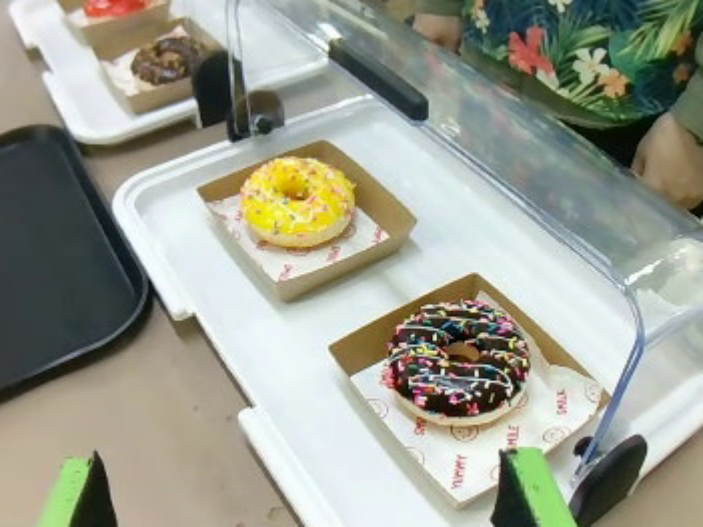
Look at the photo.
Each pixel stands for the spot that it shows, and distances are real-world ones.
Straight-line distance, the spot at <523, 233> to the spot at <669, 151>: 8.6 inches.
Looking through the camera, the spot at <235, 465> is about 17.6 inches away.
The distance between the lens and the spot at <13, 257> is 23.1 inches.
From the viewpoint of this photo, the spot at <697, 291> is 13.1 inches away.
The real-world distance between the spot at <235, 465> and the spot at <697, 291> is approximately 11.6 inches.
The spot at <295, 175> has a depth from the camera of 23.1 inches.
